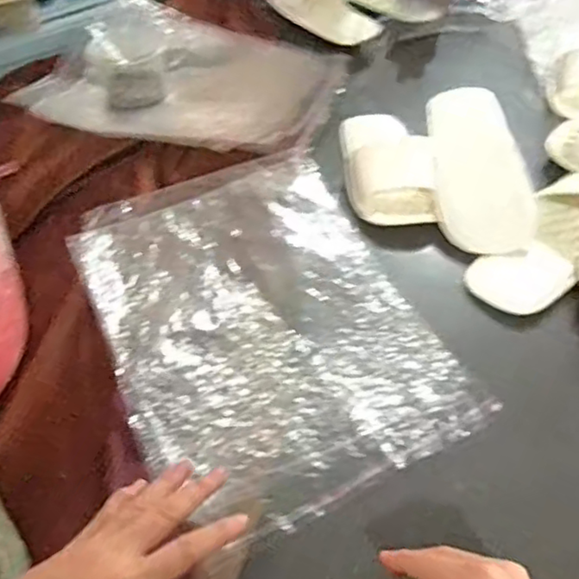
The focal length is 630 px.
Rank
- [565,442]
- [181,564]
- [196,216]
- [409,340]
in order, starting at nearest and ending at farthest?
[181,564]
[565,442]
[409,340]
[196,216]

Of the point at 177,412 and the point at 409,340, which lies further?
the point at 409,340

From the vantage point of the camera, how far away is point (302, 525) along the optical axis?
51.4 cm

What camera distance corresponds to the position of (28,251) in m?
0.72

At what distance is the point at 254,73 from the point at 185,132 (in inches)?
6.53

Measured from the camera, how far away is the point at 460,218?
0.69 metres

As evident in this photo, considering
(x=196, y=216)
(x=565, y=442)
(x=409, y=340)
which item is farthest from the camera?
(x=196, y=216)

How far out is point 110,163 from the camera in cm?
80.6

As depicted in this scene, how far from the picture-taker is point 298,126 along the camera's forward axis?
0.83 metres

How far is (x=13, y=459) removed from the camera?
1.786 ft

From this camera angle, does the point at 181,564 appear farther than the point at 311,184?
No

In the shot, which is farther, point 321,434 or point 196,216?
point 196,216

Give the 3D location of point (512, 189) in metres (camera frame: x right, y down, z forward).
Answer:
(0.245, -0.110, 0.700)

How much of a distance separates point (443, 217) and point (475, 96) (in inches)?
7.32

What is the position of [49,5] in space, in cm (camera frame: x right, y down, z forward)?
(-37.5, -44.4, 97.4)

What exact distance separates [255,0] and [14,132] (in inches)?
18.25

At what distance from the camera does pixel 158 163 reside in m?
0.79

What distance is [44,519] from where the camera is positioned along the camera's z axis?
1.657 ft

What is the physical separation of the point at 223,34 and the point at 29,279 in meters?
0.51

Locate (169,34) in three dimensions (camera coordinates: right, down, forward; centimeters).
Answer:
(-18.3, -38.9, 95.6)

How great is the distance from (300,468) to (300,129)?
1.535 feet

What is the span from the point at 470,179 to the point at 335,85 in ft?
0.93

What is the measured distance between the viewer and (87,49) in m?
0.91
